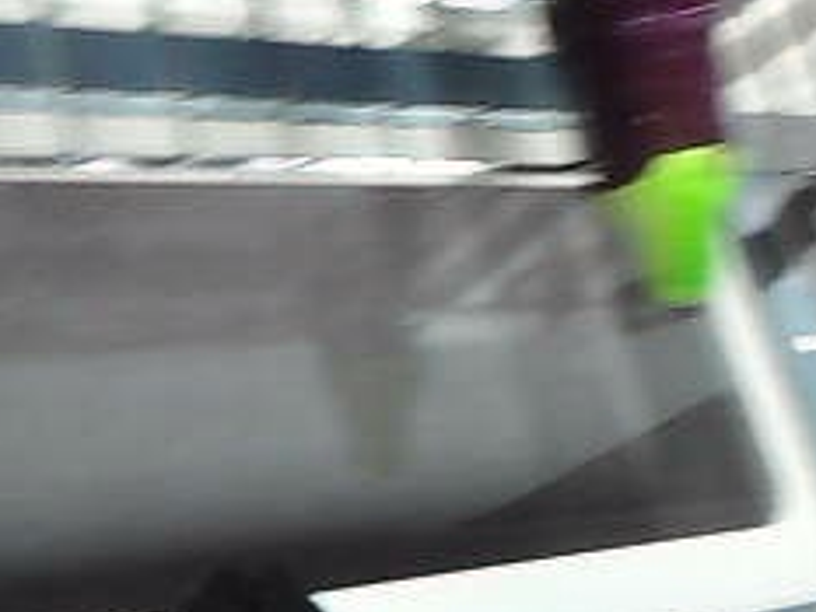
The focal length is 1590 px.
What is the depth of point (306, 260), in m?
0.389
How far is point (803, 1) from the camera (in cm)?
39.4
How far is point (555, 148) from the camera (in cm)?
39.2
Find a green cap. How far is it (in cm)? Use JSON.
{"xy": [667, 211], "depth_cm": 31.3}
